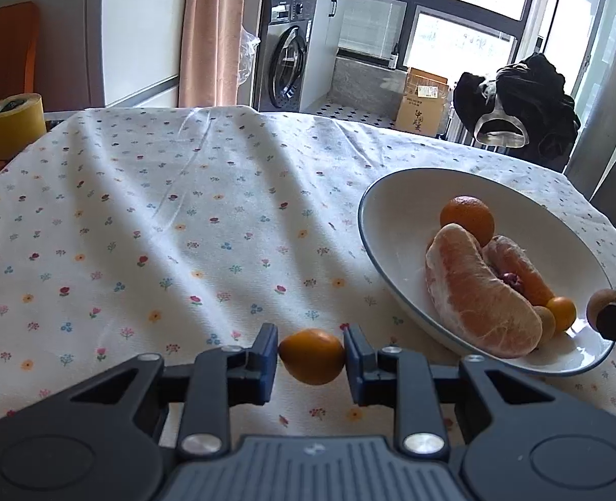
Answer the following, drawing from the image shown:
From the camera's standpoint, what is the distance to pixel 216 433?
0.062 metres

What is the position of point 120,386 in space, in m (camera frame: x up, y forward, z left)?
(-0.034, 0.083, 0.047)

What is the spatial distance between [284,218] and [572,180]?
1298 mm

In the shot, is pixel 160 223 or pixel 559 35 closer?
pixel 160 223

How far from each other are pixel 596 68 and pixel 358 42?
185.1 centimetres

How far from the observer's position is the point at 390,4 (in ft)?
7.436

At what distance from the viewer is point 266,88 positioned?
5.297ft

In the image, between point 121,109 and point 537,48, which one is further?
point 537,48

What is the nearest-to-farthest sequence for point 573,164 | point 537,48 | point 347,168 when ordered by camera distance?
point 347,168
point 573,164
point 537,48

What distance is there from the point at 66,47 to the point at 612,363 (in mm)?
1113

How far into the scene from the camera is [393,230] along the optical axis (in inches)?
10.42

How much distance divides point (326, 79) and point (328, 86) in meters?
0.129

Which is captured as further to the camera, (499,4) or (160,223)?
(499,4)

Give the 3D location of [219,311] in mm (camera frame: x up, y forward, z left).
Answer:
(-35, 211, 51)

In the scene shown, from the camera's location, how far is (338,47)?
8.112ft

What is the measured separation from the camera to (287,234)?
271 mm

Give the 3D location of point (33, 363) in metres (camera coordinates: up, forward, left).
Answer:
(-0.061, 0.157, 0.146)

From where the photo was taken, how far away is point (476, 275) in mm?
206

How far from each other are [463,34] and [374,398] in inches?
113.59

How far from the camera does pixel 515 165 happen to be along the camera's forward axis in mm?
470

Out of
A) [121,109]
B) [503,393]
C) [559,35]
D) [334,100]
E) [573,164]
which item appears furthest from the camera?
[334,100]

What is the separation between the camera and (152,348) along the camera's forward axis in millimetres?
180

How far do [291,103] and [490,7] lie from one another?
1.614m
